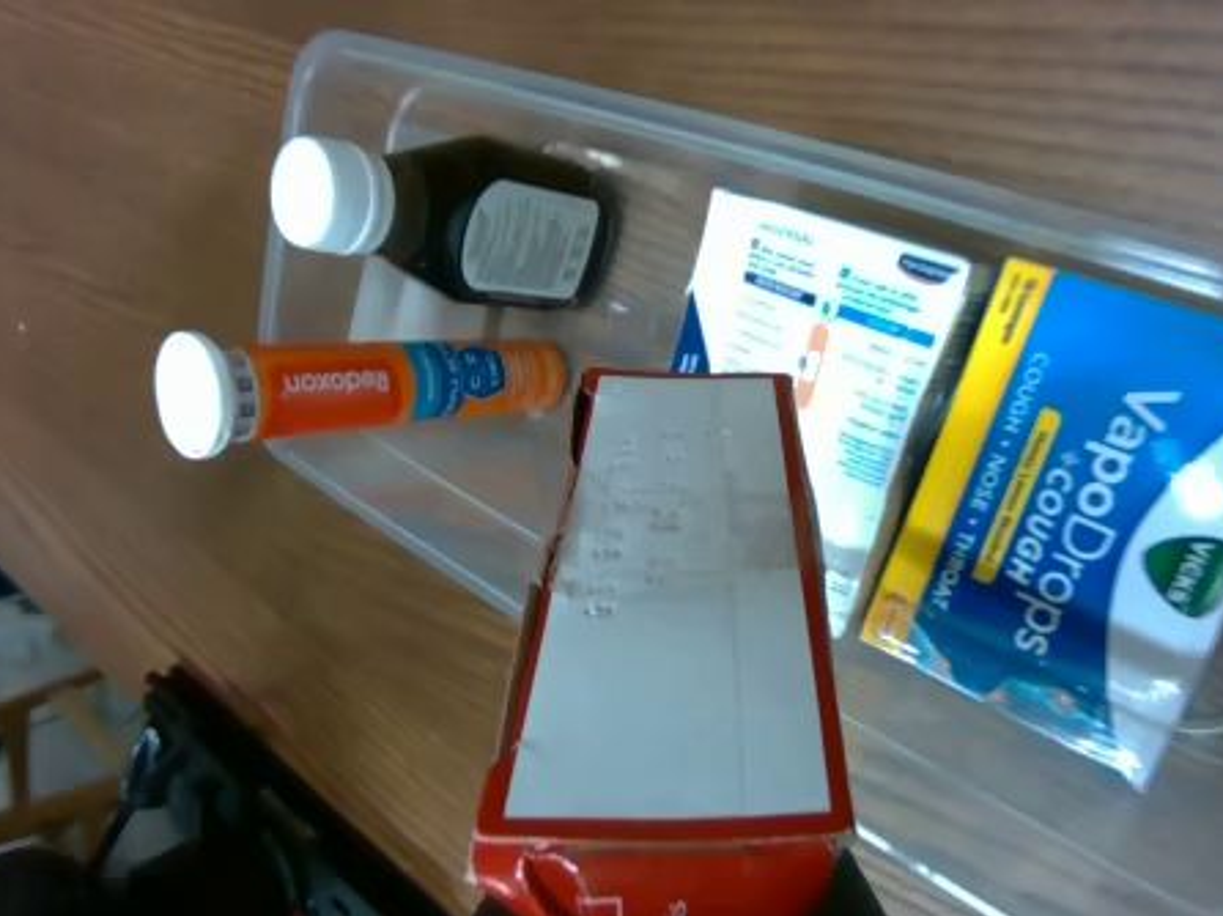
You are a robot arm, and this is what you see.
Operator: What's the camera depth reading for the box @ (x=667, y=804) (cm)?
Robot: 7.0 centimeters.
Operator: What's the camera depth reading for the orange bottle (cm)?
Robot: 24.2 centimeters.
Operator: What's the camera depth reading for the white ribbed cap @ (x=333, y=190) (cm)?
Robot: 23.2 centimeters.
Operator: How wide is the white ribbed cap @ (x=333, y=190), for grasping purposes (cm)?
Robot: 3.3 centimeters.
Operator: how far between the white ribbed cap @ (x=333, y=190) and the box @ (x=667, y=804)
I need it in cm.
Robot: 21.3 centimeters.
